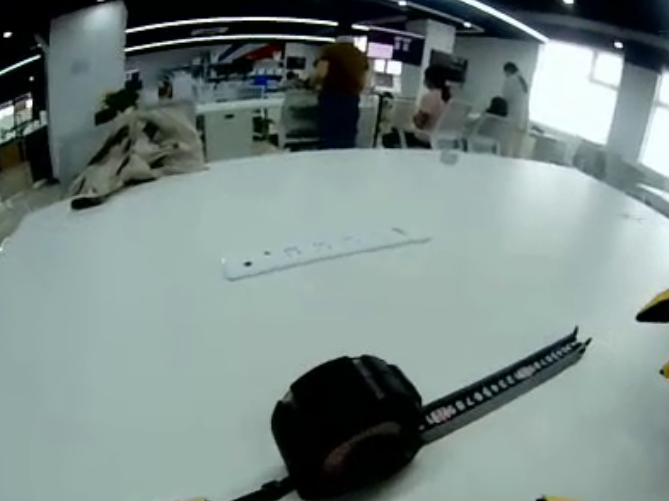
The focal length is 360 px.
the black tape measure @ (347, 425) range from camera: 0.16 m
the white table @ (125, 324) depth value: 0.33 m
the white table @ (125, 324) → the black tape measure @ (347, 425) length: 0.29 m
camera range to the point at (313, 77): 2.90 m
